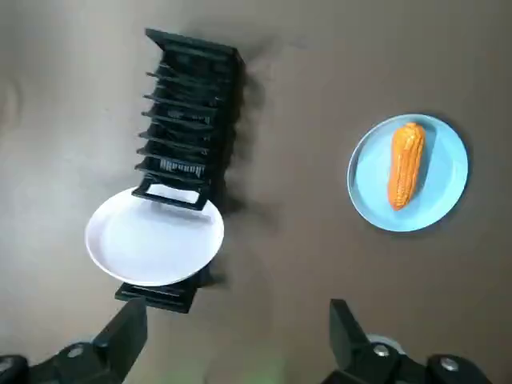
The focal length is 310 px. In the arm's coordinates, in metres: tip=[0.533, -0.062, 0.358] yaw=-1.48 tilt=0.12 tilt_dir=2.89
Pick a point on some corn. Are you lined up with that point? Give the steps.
Corn: pixel (406, 164)
Spot straight below the gripper: (261, 176)
Gap right in the picture ≈ 0.214 m
Gap up in the picture ≈ 0.025 m
Picture right, in the arm's axes = (cos(yaw), sin(yaw)) = (cos(-1.48), sin(-1.48)) = (0.091, -0.996)
Picture up, in the arm's axes = (-sin(yaw), cos(yaw)) = (0.996, 0.091)
Move = gap right × picture right + gap up × picture up = 0.214 × (0.091, -0.996) + 0.025 × (0.996, 0.091) = (0.044, -0.211) m
Target = tip + move = (0.533, -0.062) + (0.044, -0.211) = (0.577, -0.273) m
Length of the move = √(0.044² + (-0.211)²) = 0.216 m
Lined up (within 0.02 m)? 0.216 ≥ 0.02, so no
